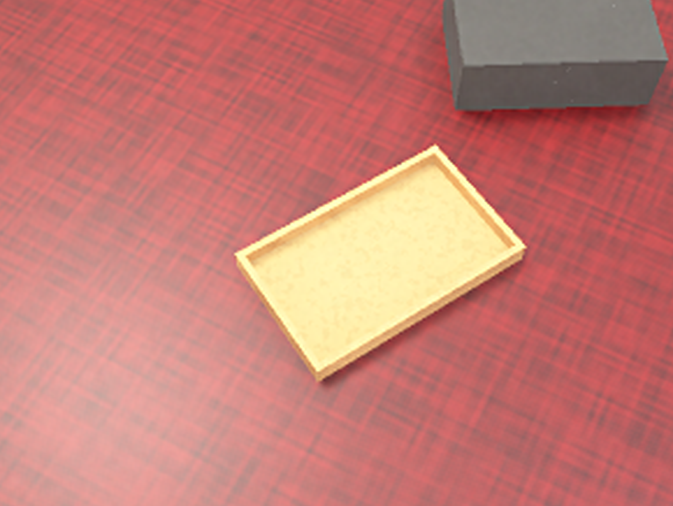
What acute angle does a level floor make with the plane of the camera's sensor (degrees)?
31
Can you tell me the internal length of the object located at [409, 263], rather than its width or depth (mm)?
110
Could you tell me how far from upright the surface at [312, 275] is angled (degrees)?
90
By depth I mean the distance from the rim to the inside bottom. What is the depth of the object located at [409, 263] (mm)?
8
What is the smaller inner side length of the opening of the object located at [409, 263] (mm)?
65
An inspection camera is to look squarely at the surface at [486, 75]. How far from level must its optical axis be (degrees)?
2
